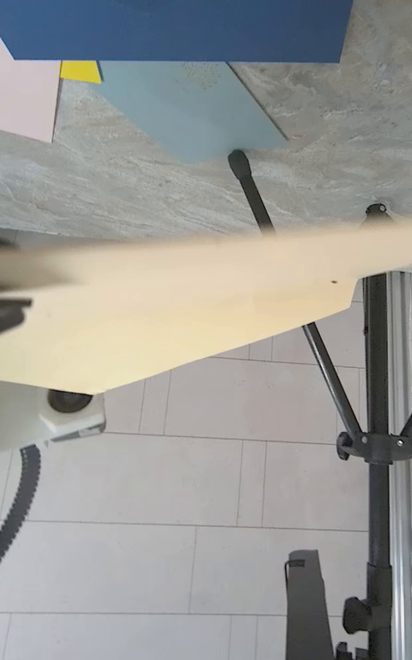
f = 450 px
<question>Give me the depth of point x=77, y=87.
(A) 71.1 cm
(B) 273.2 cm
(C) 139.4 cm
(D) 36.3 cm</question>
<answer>(D)</answer>
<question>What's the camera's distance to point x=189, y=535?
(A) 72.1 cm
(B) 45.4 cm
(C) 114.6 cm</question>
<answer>(A)</answer>
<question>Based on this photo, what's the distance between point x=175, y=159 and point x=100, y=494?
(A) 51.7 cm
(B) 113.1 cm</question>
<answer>(A)</answer>
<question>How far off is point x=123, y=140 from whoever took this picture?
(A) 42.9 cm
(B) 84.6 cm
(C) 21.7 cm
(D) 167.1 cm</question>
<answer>(A)</answer>
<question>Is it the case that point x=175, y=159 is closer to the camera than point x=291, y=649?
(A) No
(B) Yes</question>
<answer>(A)</answer>
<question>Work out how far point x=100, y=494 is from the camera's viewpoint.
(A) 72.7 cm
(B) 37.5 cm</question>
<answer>(A)</answer>
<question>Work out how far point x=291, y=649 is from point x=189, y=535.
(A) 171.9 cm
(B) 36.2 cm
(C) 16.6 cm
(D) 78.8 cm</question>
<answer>(B)</answer>
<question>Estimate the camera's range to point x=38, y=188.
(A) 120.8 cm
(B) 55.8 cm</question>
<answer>(B)</answer>
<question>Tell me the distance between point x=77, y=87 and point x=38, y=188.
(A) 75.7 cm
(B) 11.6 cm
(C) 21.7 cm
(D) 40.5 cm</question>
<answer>(C)</answer>
